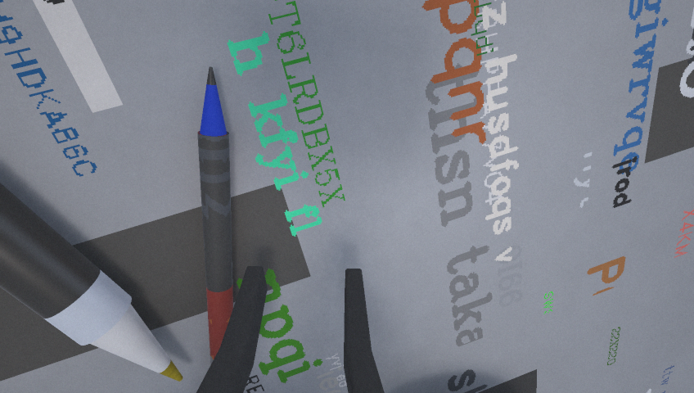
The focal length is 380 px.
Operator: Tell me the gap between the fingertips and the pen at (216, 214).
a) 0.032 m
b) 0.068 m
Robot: a
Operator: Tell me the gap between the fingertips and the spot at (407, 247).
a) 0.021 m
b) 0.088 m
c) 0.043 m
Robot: c
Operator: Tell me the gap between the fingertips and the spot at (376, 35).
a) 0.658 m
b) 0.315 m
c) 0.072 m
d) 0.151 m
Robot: c
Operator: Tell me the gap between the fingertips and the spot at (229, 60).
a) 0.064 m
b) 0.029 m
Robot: a
